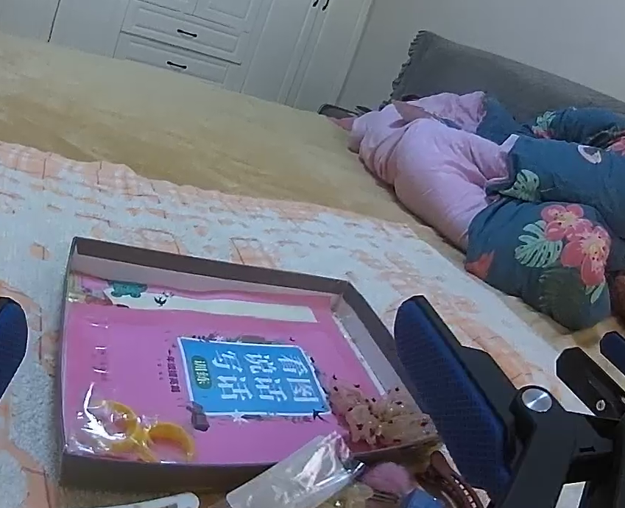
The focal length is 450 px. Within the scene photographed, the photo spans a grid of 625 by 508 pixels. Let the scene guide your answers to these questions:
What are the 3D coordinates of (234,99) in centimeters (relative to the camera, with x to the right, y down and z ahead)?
(-27.3, -55.6, 155.7)

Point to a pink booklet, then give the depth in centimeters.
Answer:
(202, 373), 34.2 centimeters

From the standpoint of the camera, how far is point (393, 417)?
0.345m

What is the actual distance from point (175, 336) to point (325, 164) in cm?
89.1

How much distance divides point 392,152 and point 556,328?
0.629 meters

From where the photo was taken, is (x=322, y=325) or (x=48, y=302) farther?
(x=322, y=325)

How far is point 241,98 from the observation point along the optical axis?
1.660 m

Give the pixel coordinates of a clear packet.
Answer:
[294,484]

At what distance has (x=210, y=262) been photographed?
43.1 centimetres

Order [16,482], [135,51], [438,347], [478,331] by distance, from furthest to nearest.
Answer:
1. [135,51]
2. [478,331]
3. [16,482]
4. [438,347]

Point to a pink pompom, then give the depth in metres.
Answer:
(389, 478), 0.293 metres

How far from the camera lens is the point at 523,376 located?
1.825 ft

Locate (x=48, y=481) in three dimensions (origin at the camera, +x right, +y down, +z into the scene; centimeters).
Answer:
(-13.9, 13.9, 20.6)

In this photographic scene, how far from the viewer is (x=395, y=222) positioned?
3.172ft

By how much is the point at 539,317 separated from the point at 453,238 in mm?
269

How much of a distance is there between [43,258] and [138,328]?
0.115 meters

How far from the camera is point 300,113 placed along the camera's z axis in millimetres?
1840

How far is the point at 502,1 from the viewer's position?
195.5 centimetres

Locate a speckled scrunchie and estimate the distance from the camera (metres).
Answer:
(382, 414), 0.352 metres

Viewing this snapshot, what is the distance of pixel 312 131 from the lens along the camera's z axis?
5.235 ft

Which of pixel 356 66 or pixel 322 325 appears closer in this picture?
pixel 322 325

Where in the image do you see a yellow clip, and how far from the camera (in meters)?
[135,436], 0.248 meters

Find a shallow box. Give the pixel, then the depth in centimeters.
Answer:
(345, 292), 51.3 centimeters
